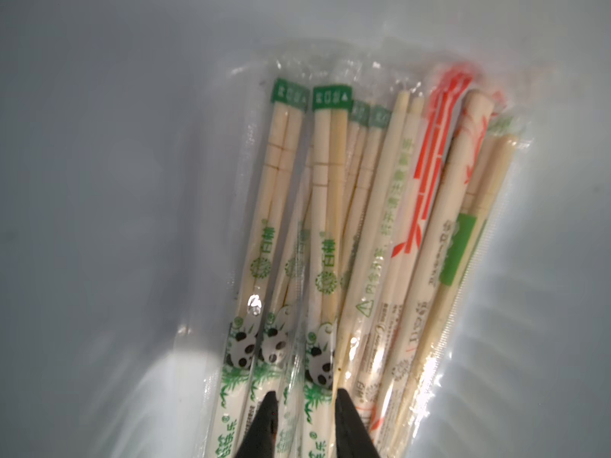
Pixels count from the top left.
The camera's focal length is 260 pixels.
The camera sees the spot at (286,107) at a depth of 8.3 centimetres.
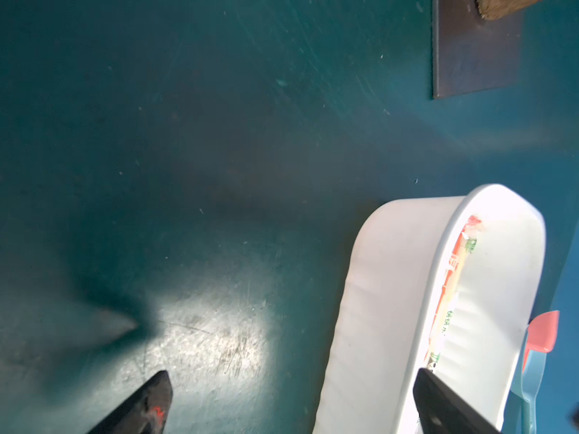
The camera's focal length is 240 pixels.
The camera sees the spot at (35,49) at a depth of 7.8 centimetres.
